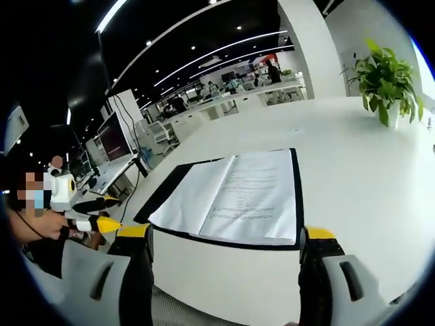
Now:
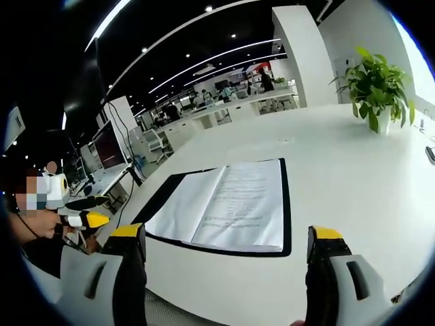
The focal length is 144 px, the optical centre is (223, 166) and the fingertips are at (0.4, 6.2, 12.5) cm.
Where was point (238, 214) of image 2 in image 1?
[249, 205]
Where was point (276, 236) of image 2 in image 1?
[288, 228]
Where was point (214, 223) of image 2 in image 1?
[223, 214]
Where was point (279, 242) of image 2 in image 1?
[291, 235]
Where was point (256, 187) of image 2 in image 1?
[267, 177]
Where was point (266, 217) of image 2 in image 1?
[277, 208]
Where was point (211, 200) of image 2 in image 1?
[220, 191]
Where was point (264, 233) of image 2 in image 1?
[276, 225]
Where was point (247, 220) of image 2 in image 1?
[258, 211]
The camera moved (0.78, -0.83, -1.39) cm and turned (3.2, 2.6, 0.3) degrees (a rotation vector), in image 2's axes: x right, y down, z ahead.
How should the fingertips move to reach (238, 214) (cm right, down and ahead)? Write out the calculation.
In image 1: (249, 205)
Lens distortion: small
With the camera's turn undone = (249, 205) rotated by (-3.2, -2.6, -0.3) degrees = (243, 213)
Disparity in x = 243 - 238 = 5 px, too small to triangulate
Estimated depth ~ 29.8 cm
Right of the camera ~ 3.4 cm
Down from the camera ~ 10.6 cm
From the fingertips = (right, down, depth) - fingertips = (3.4, 10.6, 29.8) - (0.4, 6.2, 12.5) = (3.0, 4.4, 17.3) cm
Between the fingers? no
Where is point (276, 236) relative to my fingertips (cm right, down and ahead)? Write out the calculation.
In image 1: (288, 228)
Lens distortion: too large to triangulate
Estimated depth ~ 21.7 cm
Right of the camera ~ 9.2 cm
Down from the camera ~ 12.3 cm
From the fingertips = (right, down, depth) - fingertips = (9.2, 12.3, 21.7) - (0.4, 6.2, 12.5) = (8.8, 6.1, 9.2) cm
Between the fingers? no
